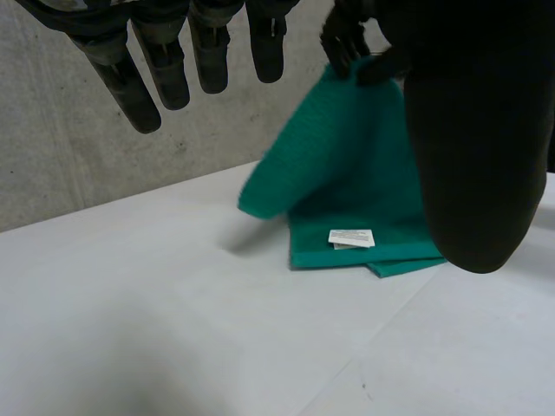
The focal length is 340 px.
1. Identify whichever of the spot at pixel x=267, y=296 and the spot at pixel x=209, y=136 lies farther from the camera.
spot at pixel x=209, y=136
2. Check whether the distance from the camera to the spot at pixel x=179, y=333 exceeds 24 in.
No.
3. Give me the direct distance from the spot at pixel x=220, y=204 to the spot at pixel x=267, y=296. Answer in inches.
11.0
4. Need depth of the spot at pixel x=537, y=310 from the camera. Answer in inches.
11.4
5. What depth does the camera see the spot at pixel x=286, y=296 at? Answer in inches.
13.1
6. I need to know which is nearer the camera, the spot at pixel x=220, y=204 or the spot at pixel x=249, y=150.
spot at pixel x=220, y=204
